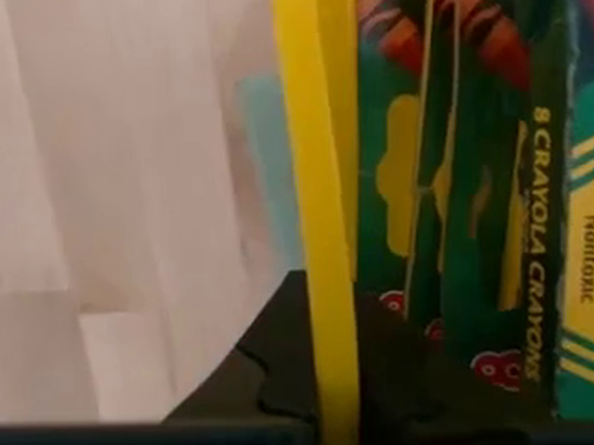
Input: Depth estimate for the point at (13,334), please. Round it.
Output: Depth: 32 centimetres.
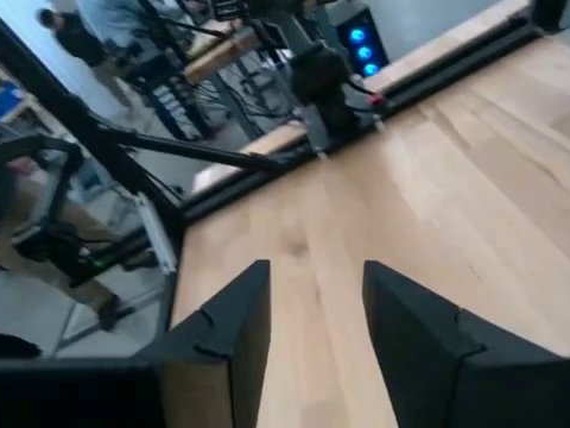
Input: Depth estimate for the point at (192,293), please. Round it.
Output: Depth: 59 centimetres.
